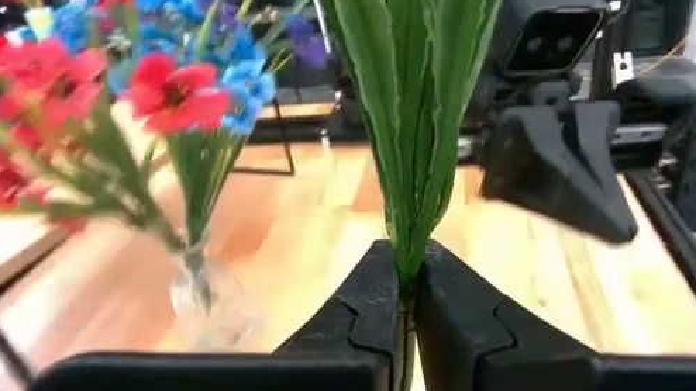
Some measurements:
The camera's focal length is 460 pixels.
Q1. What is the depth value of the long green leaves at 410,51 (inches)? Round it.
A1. 3 inches.

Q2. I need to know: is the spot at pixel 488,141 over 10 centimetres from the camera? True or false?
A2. True.

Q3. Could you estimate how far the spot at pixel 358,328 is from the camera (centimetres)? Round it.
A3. 6 centimetres.

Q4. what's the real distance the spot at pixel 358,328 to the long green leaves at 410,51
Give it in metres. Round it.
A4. 0.05 metres.

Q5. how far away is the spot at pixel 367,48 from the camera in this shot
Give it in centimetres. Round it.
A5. 8 centimetres.

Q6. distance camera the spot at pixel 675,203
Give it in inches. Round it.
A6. 27 inches.

